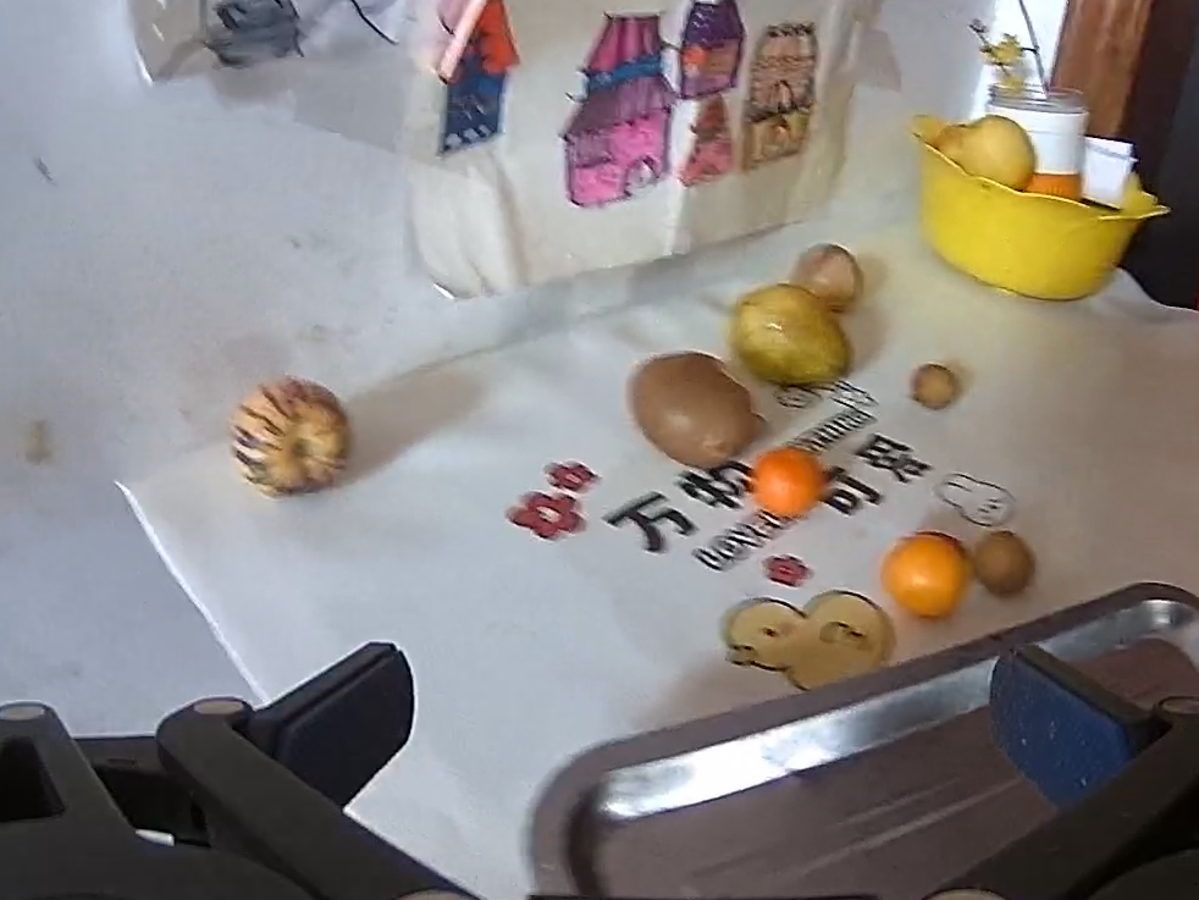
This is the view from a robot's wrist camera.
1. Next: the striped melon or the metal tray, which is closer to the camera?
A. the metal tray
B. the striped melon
A
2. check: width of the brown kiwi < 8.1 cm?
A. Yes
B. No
A
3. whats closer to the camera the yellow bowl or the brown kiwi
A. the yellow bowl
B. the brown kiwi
B
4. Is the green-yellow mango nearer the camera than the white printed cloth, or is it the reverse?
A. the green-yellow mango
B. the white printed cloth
B
